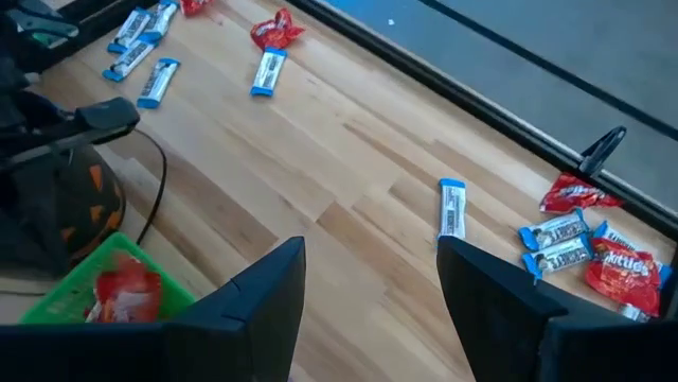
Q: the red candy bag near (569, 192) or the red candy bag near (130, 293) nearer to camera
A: the red candy bag near (130, 293)
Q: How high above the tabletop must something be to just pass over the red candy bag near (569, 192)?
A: roughly 0.9 inches
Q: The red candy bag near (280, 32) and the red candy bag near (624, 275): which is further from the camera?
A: the red candy bag near (280, 32)
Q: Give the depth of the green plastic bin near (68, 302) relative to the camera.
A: roughly 13.6 inches
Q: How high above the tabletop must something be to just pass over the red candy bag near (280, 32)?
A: roughly 0.6 inches
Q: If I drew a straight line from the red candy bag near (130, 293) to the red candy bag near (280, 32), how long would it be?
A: roughly 17.0 inches
